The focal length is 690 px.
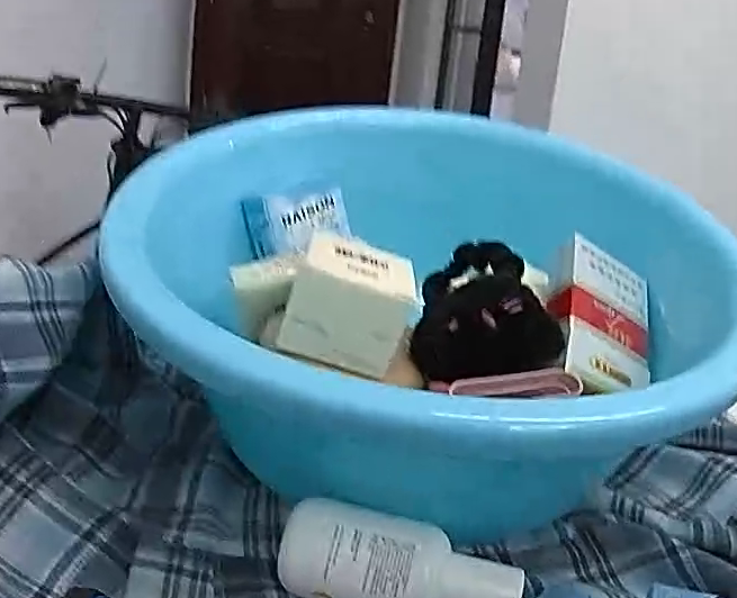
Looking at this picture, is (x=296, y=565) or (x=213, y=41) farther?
(x=213, y=41)

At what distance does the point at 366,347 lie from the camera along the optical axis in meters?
0.305

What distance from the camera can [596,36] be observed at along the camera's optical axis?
4.957ft

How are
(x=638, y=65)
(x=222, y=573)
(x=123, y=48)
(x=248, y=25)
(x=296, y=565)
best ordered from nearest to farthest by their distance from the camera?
(x=296, y=565)
(x=222, y=573)
(x=638, y=65)
(x=123, y=48)
(x=248, y=25)

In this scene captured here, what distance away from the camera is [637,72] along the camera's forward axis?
154.6 centimetres

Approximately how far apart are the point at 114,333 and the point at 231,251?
0.259 ft

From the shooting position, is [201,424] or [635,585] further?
[201,424]

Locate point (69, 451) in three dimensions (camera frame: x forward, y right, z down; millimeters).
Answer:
(306, -146, 69)

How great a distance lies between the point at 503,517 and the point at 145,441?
18.5 centimetres

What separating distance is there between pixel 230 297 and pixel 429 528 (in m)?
0.182

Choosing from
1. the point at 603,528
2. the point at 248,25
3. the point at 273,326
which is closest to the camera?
the point at 603,528

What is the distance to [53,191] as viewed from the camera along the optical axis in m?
1.798

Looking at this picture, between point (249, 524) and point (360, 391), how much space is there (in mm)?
130

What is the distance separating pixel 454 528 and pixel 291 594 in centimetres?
6.9

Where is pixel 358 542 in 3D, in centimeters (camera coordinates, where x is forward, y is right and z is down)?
(23.4, -0.4, 8.6)

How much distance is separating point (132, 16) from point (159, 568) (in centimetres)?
265.4

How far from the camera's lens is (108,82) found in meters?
2.247

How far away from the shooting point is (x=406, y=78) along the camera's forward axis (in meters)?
3.874

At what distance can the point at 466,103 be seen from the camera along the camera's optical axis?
2.780 metres

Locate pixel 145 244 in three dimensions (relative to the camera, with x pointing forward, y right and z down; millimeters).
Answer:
(273, -91, -24)

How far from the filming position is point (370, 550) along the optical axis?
232mm

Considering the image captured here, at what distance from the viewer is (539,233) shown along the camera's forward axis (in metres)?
0.425
